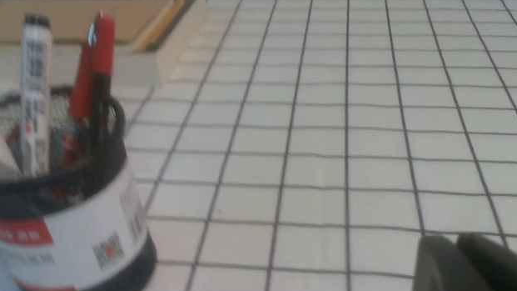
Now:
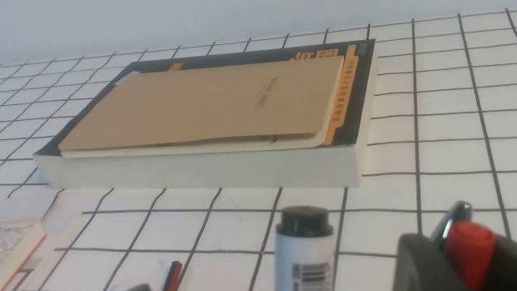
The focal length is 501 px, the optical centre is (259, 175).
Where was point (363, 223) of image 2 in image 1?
[155, 104]
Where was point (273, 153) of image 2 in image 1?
hidden
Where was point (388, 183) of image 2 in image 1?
[181, 84]
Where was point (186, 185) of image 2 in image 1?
hidden
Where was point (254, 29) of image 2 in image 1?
out of view
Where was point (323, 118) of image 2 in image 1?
[139, 34]
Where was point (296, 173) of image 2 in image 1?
[118, 72]
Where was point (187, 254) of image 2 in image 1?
hidden
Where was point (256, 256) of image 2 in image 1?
hidden
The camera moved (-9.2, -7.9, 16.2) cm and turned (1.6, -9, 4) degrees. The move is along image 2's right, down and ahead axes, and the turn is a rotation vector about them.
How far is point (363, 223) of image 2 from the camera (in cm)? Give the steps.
Same point in image 1: (155, 104)
Lens distortion: small
With the camera's turn undone = (155, 104) rotated by (-1.6, 9, -4) degrees = (231, 124)
Shift in x = 231 − 363 = -132 px
Pixels from centre = 231 − 259 = -28 px
Depth = (focal length × move right − pixels from centre × move ahead) / shift = (501 × (-9.2) − (-28) × 16.2) / (-132) = (-4609.2 − (-453.6)) / (-132) = -4155.6 / (-132) = 31.5 cm
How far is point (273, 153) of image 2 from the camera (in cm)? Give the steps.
Same point in image 1: hidden, so can't triangulate
Depth by eye ≈ 34.8 cm
